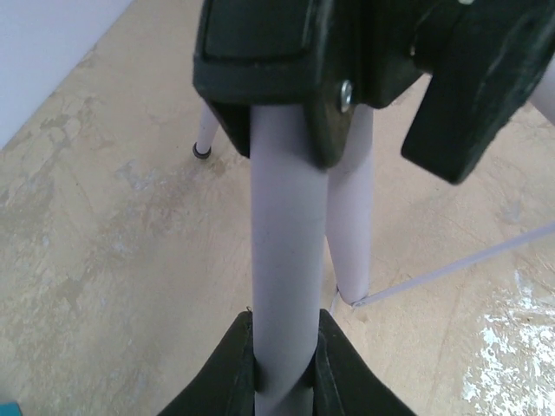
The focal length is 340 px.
- pixel (371,230) distance from lens (millimeters): 288
- straight-line distance pixel (371,230) to pixel (15,315) (millimeters): 351
- est. distance pixel (408,265) to pixel (53,42) (millimeters): 580
- direct distance pixel (194,358)–pixel (427,253) (millimeters): 203
- estimated depth of pixel (67,178) (millimeters): 409
